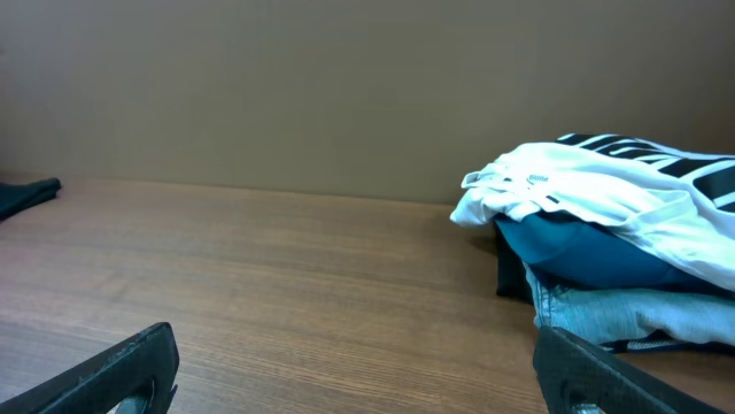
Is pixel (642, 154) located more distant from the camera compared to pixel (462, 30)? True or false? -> False
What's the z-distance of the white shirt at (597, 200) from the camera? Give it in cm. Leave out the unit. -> 34.3
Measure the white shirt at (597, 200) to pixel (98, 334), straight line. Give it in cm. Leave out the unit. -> 49.7
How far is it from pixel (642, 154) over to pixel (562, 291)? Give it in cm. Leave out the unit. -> 17.3
